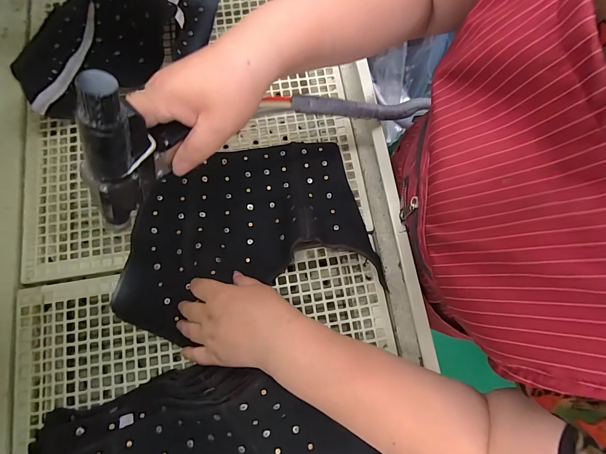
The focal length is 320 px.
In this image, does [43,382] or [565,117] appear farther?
[43,382]

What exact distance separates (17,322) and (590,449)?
54.3 cm

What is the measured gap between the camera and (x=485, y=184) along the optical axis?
0.21 meters

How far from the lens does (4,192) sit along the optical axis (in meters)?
0.41

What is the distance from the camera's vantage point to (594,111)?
0.15 m

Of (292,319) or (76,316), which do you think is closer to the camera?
(292,319)

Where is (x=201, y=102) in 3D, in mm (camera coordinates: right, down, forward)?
(-73, -89, 231)

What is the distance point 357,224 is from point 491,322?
22.4cm

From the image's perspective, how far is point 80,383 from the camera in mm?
368

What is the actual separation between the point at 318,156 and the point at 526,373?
1.061ft

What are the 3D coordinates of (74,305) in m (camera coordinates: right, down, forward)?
(-0.277, 0.095, 0.389)

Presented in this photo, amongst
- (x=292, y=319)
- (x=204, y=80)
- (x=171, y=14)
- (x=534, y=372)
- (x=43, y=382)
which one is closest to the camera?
(x=534, y=372)

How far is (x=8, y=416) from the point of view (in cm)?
36.6

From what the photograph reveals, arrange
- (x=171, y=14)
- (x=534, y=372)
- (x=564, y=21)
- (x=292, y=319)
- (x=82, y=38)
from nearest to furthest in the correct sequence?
(x=564, y=21) < (x=534, y=372) < (x=292, y=319) < (x=171, y=14) < (x=82, y=38)

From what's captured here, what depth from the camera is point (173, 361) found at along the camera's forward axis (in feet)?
1.23

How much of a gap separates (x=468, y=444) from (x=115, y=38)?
24.50 inches

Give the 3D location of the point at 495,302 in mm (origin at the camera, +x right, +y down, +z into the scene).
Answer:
(119, 47, 200)

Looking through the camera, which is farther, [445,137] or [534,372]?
[445,137]

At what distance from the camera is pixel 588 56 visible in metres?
0.14

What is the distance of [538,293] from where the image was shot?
180 mm

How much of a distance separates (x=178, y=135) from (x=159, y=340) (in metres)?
0.26

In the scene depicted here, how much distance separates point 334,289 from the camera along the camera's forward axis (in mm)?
399
